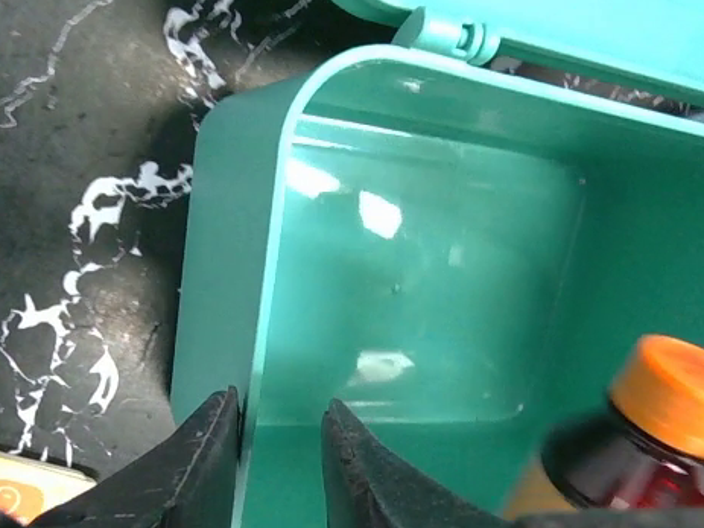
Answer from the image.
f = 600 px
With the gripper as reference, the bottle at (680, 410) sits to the right.
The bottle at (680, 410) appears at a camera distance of 138 mm.
